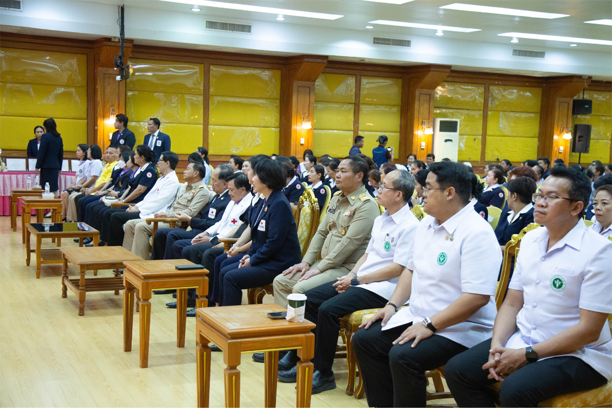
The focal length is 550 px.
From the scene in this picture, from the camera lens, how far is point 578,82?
1387 centimetres

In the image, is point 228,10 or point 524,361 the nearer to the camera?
point 524,361

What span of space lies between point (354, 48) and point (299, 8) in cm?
232

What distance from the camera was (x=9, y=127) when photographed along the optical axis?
1045 centimetres

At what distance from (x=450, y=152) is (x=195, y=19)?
671 centimetres

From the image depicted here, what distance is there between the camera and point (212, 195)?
17.9ft

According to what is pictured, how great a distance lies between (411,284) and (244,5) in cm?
818

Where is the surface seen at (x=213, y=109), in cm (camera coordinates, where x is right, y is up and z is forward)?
(-202, 207, 1195)

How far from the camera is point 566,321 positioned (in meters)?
2.03

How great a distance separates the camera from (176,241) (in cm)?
497

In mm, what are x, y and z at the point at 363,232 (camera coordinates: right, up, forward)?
(354, -179, 3398)

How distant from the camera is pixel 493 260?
2.31 metres

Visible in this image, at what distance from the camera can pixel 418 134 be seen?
43.1 ft

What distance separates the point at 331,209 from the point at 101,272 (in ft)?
10.6

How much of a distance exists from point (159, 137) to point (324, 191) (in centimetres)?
395

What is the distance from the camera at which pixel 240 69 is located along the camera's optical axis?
39.5ft

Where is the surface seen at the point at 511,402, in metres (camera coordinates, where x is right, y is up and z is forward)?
(0.73, -0.70, 1.94)

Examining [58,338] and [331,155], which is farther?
[331,155]

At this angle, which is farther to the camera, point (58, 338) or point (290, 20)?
point (290, 20)

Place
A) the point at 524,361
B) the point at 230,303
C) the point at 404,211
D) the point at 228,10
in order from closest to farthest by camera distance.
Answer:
the point at 524,361
the point at 404,211
the point at 230,303
the point at 228,10

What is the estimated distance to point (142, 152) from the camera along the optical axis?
6.46 metres

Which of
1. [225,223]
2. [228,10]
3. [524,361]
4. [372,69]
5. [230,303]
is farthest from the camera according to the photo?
[372,69]

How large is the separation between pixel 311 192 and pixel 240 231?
0.75 metres
